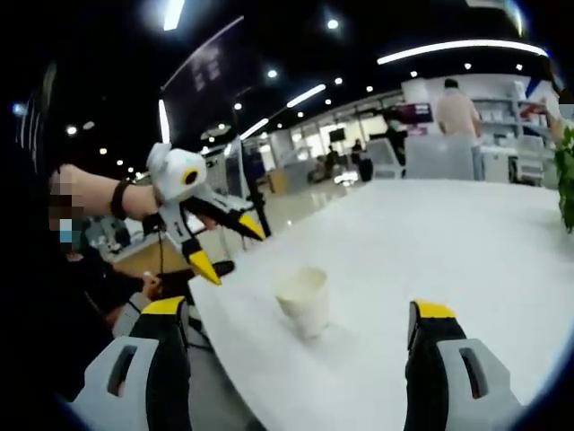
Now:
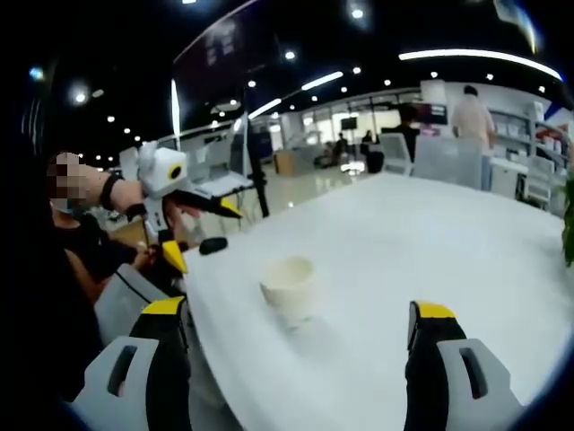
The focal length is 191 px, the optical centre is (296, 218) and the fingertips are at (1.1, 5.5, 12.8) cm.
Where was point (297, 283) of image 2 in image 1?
[312, 292]
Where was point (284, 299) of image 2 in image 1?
[302, 308]
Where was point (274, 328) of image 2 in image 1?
[293, 339]
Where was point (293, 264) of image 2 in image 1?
[307, 275]
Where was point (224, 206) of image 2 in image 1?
[241, 221]
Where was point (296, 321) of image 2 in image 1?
[315, 330]
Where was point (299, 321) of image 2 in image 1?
[318, 329]
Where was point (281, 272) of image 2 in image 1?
[296, 283]
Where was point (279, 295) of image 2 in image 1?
[296, 305]
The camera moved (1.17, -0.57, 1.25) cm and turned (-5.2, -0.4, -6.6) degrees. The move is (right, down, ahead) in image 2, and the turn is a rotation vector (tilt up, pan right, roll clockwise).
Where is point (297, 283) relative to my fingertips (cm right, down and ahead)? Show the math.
Same point in image 1: (312, 292)
Lens distortion: small
Without the rotation = (312, 292) rotated by (5.2, 0.4, 6.6) degrees = (305, 274)
Parallax in y = 274 - 283 = -9 px, too small to triangulate
Depth by eye ≈ 24.8 cm
Right of the camera ≈ 0.1 cm
Down from the camera ≈ 8.8 cm
From the fingertips = (right, down, depth) - fingertips = (0.1, 8.8, 24.8) - (1.1, 5.5, 12.8) = (-1.0, 3.3, 12.0) cm
Between the fingers? no
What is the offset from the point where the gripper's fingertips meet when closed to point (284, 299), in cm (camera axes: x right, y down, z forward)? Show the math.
Same point in image 1: (302, 308)
Lens distortion: too large to triangulate
Depth by eye ≈ 21.4 cm
Right of the camera ≈ -1.4 cm
Down from the camera ≈ 9.7 cm
From the fingertips = (right, down, depth) - fingertips = (-1.4, 9.7, 21.4) - (1.1, 5.5, 12.8) = (-2.5, 4.2, 8.6) cm
Between the fingers? no
